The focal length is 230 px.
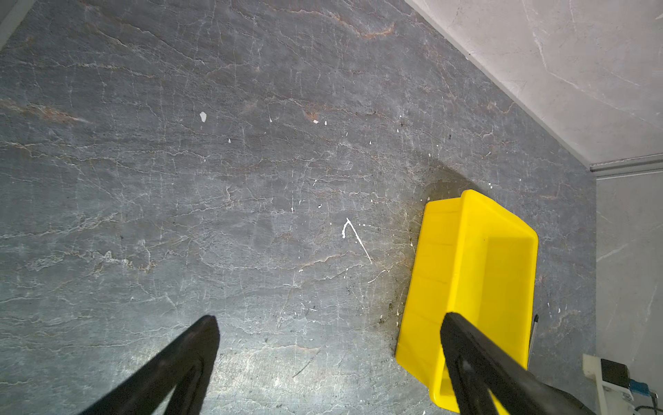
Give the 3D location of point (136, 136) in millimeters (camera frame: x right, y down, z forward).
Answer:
(-183, -58, 219)

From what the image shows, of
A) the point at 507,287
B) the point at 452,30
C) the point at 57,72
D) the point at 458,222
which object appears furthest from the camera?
the point at 452,30

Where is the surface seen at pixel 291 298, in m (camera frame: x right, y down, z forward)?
(-0.045, 0.104, 0.265)

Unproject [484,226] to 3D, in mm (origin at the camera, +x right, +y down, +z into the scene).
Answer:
(251, 37, 379)

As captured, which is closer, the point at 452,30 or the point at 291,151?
the point at 291,151

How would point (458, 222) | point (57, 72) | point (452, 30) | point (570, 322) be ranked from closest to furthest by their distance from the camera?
point (57, 72), point (458, 222), point (452, 30), point (570, 322)

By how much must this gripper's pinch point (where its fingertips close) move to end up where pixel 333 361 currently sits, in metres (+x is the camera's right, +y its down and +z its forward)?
(0.003, 0.129, 0.184)

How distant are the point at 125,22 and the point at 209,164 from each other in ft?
0.474

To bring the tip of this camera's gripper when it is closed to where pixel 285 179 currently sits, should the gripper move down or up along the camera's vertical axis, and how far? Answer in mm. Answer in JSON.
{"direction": "up", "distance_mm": 75}

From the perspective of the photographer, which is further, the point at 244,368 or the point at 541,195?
the point at 541,195

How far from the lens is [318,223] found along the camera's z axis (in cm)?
28.6

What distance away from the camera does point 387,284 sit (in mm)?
321

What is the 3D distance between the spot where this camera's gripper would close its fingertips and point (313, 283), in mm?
187

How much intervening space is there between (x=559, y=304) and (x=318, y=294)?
0.572 m

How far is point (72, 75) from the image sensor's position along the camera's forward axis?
0.667 feet

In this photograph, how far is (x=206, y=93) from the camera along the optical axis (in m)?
0.246

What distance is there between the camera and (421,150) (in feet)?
1.216

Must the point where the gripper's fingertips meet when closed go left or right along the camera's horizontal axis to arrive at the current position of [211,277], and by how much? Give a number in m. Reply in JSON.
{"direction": "left", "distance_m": 0.120}

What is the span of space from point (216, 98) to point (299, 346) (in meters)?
0.273

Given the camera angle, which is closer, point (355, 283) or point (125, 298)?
point (125, 298)

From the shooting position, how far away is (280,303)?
26.0 cm

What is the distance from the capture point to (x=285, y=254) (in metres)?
0.266

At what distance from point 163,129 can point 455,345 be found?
11.01 inches

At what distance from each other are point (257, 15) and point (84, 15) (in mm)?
160

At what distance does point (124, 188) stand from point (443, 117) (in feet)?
1.455

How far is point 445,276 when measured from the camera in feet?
0.926

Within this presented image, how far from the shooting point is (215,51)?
0.833ft
